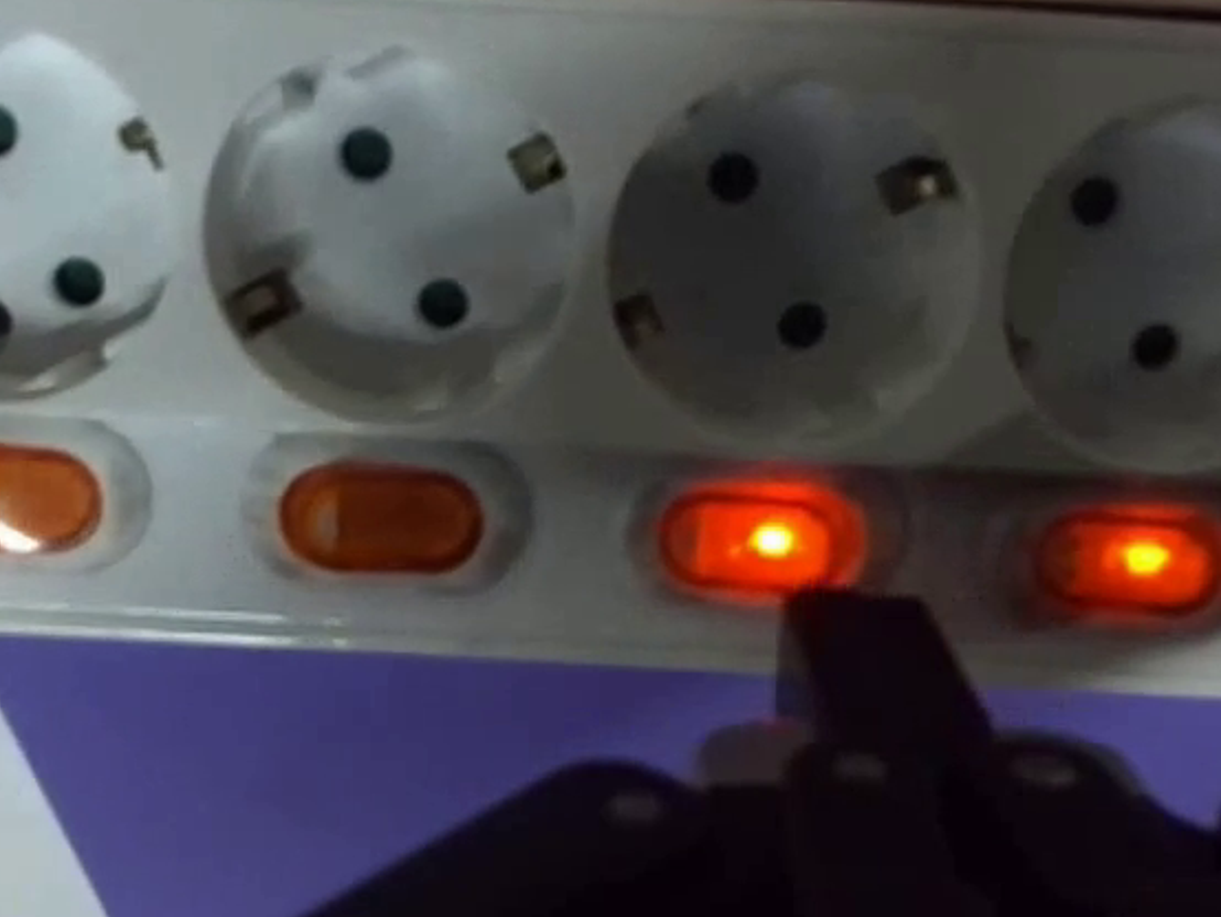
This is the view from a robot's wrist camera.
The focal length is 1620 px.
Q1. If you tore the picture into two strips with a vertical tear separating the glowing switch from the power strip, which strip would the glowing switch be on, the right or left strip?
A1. left

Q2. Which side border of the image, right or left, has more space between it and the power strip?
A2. left

